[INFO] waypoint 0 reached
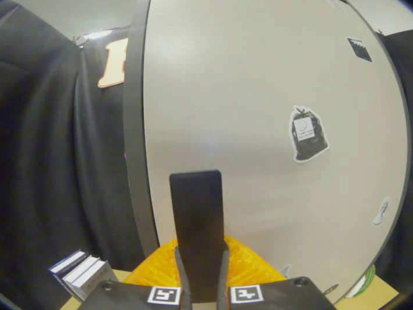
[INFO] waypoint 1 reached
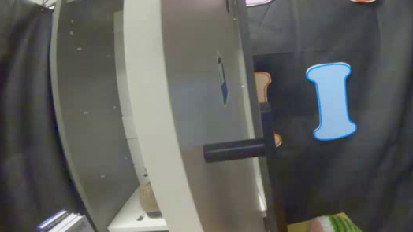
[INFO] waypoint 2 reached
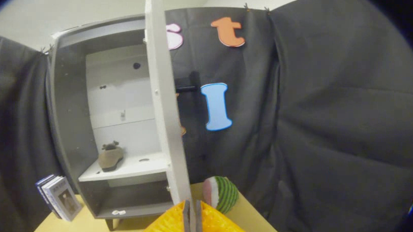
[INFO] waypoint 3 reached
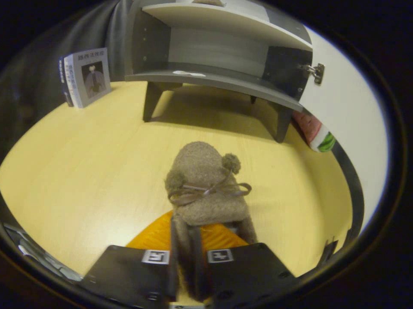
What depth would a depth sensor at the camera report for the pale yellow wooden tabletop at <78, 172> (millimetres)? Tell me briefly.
Somewhere near 161 mm.
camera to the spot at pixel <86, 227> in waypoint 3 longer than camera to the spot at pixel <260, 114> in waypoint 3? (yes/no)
No.
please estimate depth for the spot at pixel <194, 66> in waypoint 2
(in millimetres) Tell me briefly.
966 mm, roughly.
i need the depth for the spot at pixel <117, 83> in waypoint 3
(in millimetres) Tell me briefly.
Approximately 522 mm.
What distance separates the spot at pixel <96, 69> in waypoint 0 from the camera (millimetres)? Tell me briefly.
Its depth is about 762 mm.
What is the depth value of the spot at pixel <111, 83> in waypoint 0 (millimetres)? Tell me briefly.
752 mm.
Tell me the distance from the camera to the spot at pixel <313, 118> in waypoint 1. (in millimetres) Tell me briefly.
It's roughly 893 mm from the lens.
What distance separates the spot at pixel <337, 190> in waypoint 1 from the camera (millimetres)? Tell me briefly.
Roughly 914 mm from the viewpoint.
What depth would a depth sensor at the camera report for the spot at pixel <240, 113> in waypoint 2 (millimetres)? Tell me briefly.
The depth is 1007 mm.
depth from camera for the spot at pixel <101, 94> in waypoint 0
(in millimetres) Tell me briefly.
The depth is 757 mm.
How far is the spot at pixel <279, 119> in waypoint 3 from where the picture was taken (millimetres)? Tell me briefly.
Around 310 mm.
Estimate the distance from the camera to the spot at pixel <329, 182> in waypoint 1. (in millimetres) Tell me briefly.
It's about 915 mm away.
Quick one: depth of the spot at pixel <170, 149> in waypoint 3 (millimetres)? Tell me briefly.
It's 243 mm away.
